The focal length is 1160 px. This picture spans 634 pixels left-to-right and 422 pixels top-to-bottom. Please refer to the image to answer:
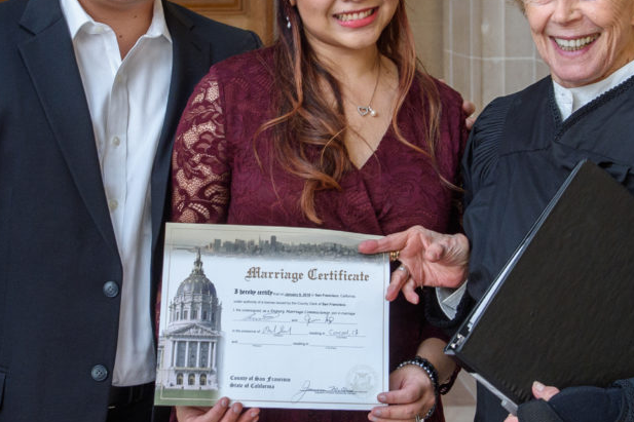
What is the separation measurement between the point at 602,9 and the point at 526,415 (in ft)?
2.03

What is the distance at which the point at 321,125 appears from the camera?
6.67ft

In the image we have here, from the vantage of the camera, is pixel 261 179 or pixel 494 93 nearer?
pixel 261 179

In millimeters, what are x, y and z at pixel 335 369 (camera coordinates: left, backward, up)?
(-30, -1860, -253)

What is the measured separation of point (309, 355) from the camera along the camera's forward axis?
6.09ft

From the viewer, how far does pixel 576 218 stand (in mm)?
1576

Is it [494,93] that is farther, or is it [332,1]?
[494,93]

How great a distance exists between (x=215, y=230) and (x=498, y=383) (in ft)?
1.69

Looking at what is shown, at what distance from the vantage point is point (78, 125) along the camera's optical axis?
207 cm

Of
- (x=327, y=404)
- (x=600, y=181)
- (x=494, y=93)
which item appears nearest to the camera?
(x=600, y=181)

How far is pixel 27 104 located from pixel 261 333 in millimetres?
607

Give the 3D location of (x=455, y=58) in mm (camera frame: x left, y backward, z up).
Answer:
(-779, -6482, 860)

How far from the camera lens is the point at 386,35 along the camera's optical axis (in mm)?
2199

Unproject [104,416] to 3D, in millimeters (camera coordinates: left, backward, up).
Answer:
(383, -2104, -370)

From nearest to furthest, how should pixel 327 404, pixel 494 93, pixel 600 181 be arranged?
pixel 600 181
pixel 327 404
pixel 494 93

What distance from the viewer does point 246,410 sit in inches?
74.7

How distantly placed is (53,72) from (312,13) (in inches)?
18.9

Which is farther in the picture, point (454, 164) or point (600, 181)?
point (454, 164)

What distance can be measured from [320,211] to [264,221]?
0.10 metres

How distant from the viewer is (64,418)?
208 cm

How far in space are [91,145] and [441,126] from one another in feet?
2.07

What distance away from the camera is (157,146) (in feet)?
7.08

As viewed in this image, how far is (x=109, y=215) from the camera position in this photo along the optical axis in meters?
2.07
